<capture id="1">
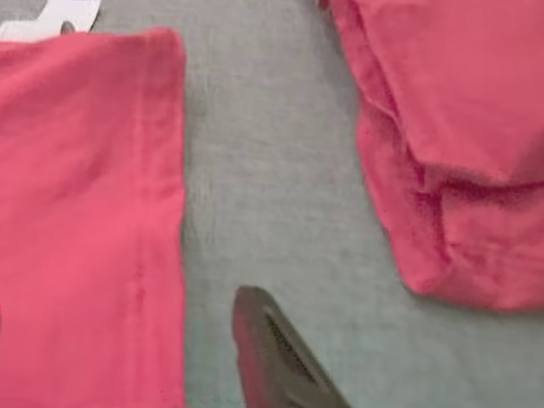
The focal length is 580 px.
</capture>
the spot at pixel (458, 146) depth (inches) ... 7.7
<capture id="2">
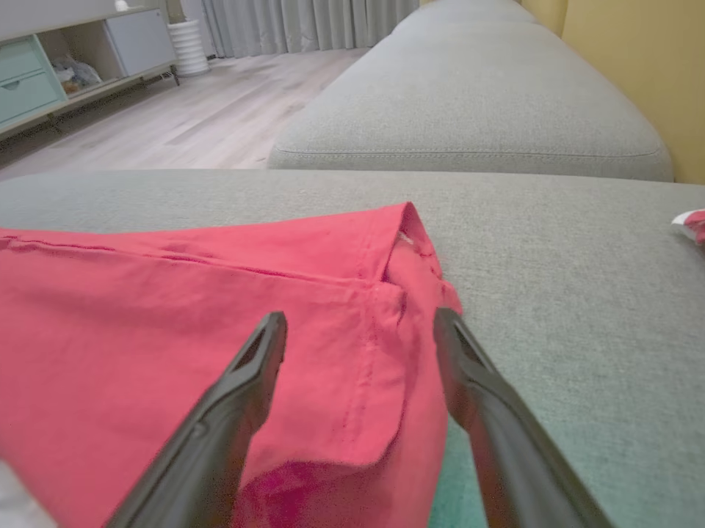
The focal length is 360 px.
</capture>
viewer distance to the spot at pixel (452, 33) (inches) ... 38.6
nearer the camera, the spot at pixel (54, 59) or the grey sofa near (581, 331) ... grey sofa near (581, 331)
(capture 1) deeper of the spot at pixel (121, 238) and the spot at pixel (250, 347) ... spot at pixel (121, 238)
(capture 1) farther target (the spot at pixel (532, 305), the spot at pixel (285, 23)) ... spot at pixel (285, 23)
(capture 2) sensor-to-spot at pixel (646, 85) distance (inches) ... 22.3
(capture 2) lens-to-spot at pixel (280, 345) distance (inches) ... 3.9
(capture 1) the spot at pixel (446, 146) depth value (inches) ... 7.6
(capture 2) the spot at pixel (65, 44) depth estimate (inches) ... 87.7
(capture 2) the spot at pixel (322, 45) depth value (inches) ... 131.7
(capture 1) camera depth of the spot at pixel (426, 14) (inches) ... 8.5
